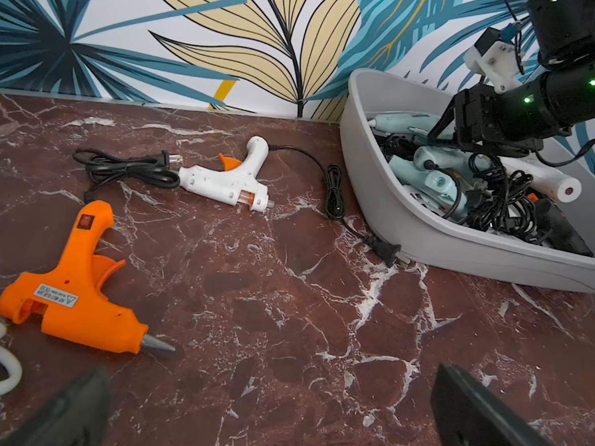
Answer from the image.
**Were both items moved onto the same ray from the camera without changing their distances, which would be the occluded one, the black plug seen at (391, 250) or the orange glue gun seen at (80, 295)?**
The black plug

**Which of the black plug seen at (391, 250) or the orange glue gun seen at (80, 295) would a ball rolled straight from the camera at constant speed take longer to hit, if aimed at each in turn?**
The black plug

**If the image is rotated 180 degrees, which side of the orange glue gun seen at (80, 295) does the black plug seen at (391, 250) end up on: right or left?**
Left

**After a quarter turn to the left, which edge would the orange glue gun seen at (80, 295) be closer to, the bottom or top?**
Bottom

